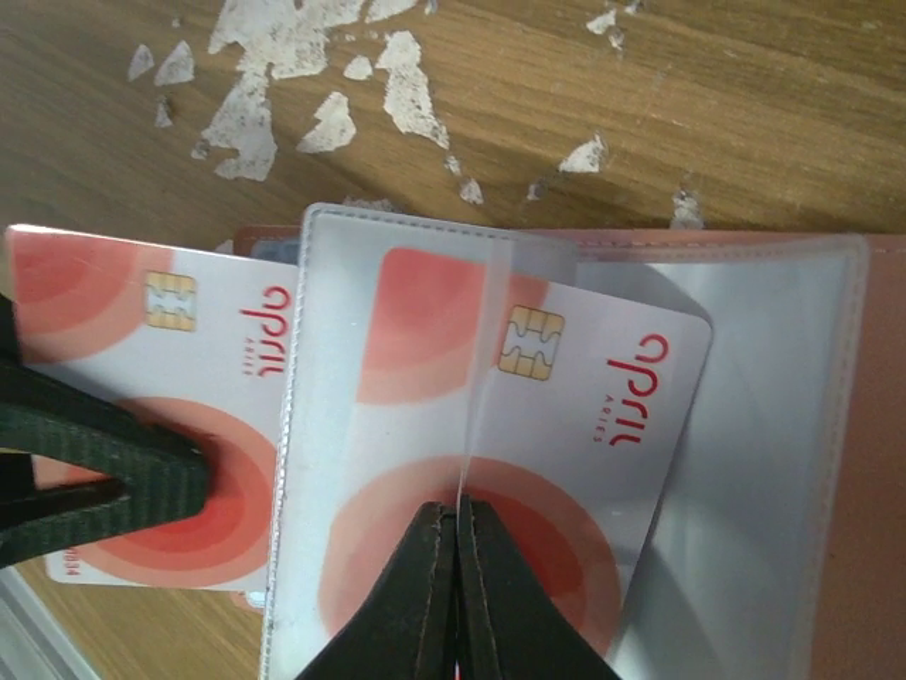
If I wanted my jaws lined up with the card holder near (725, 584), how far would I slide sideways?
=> 2.0 in to the right.
